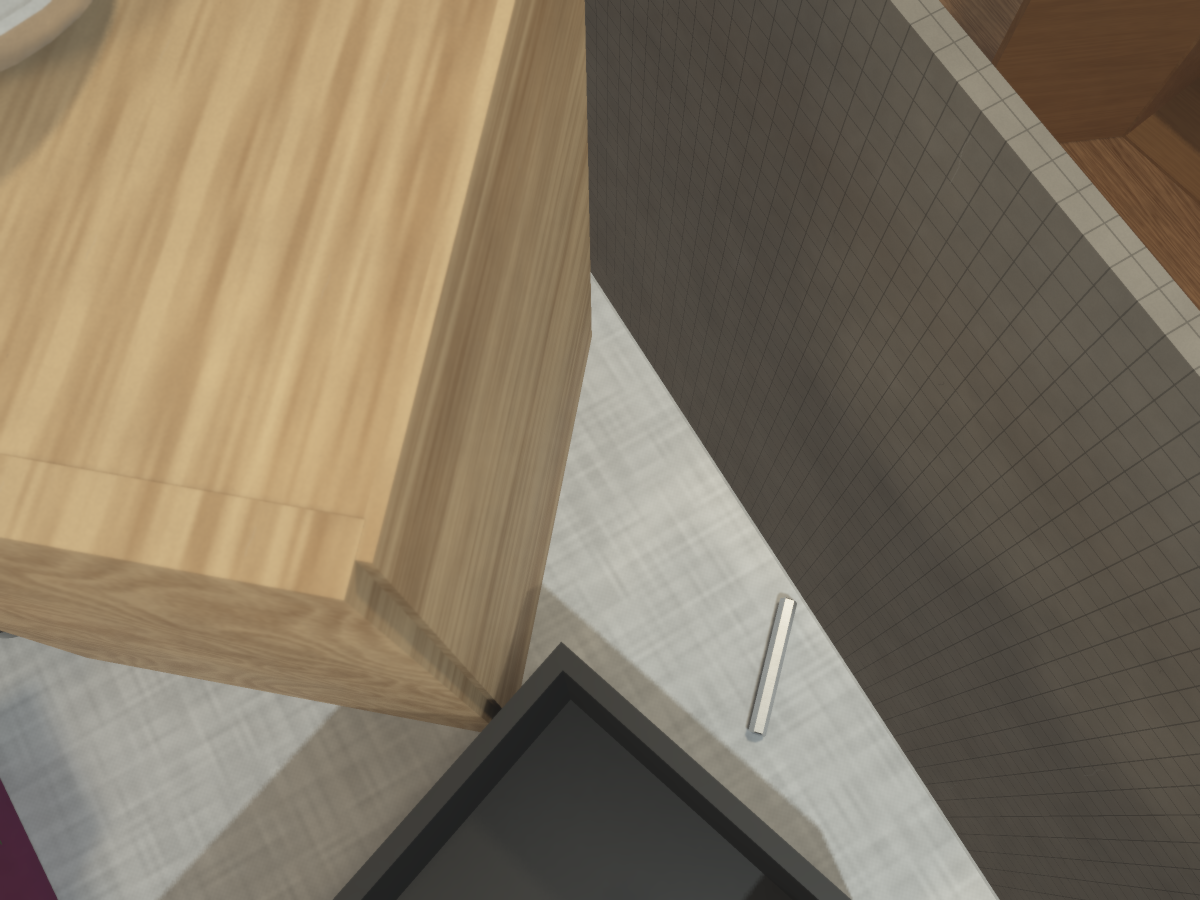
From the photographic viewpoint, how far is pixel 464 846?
544mm

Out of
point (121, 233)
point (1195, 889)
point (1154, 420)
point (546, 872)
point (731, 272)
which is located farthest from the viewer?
point (731, 272)

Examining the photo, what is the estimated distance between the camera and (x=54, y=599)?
0.32 meters

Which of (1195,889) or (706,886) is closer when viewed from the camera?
(706,886)

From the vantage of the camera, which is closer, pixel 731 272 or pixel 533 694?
pixel 533 694

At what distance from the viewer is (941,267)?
23.88 inches

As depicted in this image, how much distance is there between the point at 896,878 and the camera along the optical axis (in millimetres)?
541

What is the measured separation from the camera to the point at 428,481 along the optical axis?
256mm

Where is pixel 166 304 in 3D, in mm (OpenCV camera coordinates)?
(-93, -31, 235)

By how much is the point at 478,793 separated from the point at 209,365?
0.33 m

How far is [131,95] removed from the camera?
252 millimetres

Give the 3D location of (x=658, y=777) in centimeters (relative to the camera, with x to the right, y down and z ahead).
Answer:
(2.9, 16.3, 54.5)

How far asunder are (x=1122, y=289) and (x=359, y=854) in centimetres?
44.6

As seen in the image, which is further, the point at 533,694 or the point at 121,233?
the point at 533,694

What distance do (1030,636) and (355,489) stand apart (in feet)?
2.07

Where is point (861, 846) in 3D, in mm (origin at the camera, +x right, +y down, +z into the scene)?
(130, 197, 546)

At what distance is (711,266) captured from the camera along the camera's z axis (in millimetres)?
940

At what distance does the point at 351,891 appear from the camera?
1.405 ft

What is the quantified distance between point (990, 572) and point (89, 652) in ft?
1.82

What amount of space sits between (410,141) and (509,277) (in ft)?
0.25

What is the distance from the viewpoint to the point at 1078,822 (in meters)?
0.82

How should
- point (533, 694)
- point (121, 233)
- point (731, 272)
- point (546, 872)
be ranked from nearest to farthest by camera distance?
point (121, 233)
point (533, 694)
point (546, 872)
point (731, 272)

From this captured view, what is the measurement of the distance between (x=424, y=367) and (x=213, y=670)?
1.015 feet
